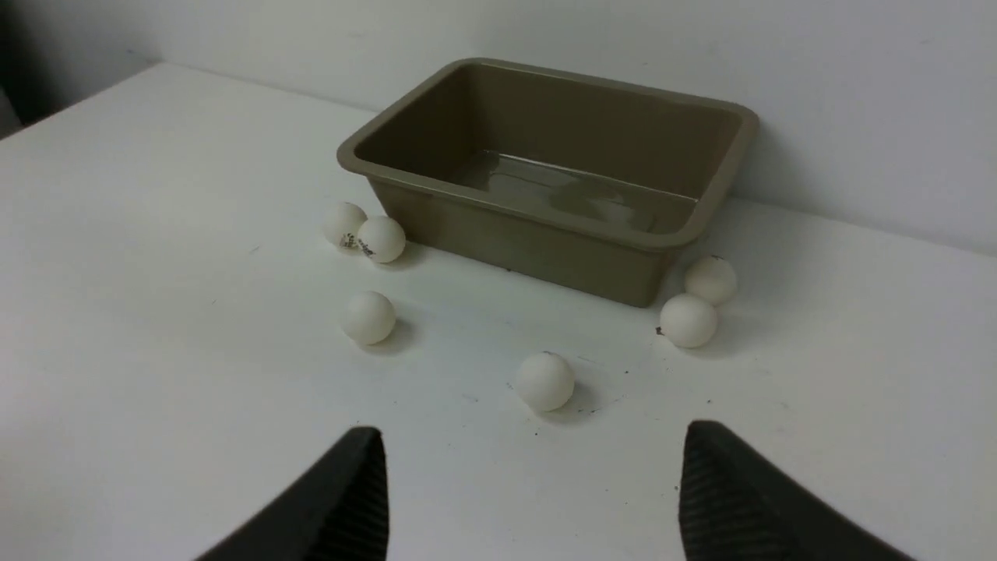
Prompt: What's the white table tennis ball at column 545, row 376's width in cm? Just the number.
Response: 3.8

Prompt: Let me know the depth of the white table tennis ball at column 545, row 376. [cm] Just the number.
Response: 46.0

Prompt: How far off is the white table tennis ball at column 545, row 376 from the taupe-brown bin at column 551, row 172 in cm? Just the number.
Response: 30.3

